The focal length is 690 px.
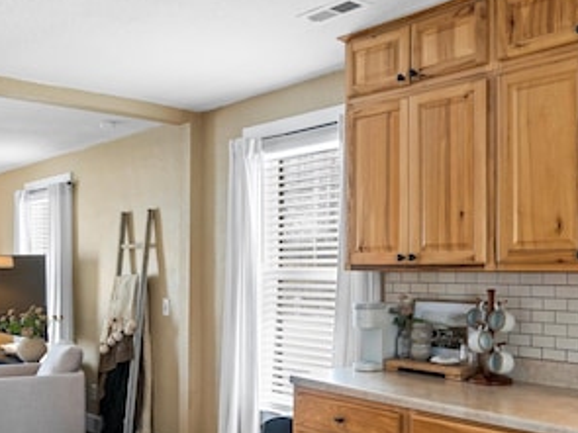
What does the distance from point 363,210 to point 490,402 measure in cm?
109

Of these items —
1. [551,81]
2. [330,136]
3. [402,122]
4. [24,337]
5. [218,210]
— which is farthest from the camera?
[24,337]

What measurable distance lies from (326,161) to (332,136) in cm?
17

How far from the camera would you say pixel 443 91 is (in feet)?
9.27

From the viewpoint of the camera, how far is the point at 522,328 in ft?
9.40

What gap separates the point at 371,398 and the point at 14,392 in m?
3.29

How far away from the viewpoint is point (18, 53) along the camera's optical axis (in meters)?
3.54

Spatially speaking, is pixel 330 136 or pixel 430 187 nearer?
pixel 430 187

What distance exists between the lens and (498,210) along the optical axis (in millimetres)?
2608

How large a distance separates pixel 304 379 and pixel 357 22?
156cm

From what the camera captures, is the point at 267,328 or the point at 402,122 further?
the point at 267,328

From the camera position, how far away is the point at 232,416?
13.7ft

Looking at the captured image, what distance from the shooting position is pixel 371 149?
311cm

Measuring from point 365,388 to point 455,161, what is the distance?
0.97m

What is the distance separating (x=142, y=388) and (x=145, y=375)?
0.13 metres

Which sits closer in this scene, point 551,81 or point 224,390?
point 551,81

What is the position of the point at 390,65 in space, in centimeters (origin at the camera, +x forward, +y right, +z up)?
(305, 45, 65)

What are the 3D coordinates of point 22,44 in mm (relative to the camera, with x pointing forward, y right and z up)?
(3390, -1241, 795)

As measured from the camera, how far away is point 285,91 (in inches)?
163

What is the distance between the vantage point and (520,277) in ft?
9.52

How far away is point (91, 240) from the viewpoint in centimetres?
600

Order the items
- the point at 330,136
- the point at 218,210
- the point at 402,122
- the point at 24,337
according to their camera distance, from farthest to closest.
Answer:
the point at 24,337 > the point at 218,210 > the point at 330,136 > the point at 402,122

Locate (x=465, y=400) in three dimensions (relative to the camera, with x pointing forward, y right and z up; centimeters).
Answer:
(241, 64, -66)
